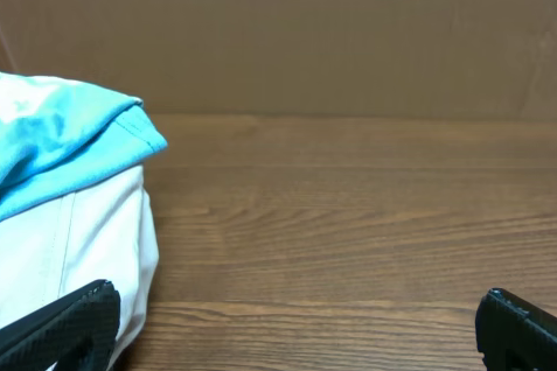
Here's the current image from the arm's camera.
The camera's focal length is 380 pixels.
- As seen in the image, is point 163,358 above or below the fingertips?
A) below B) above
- A) below
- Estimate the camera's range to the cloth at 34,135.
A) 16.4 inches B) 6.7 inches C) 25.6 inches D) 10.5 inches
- D) 10.5 inches
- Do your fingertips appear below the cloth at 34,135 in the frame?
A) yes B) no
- A) yes
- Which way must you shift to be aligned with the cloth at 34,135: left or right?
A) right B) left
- B) left
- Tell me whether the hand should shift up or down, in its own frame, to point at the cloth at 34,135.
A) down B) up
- A) down
